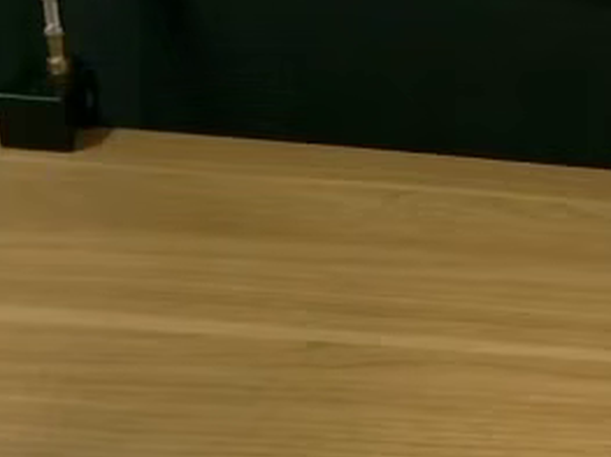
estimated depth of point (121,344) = 41.2 centimetres
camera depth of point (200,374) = 39.2 centimetres
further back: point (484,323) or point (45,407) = point (484,323)
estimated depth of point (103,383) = 38.5 centimetres
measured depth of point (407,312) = 43.7 centimetres
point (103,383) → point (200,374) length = 4.0 centimetres
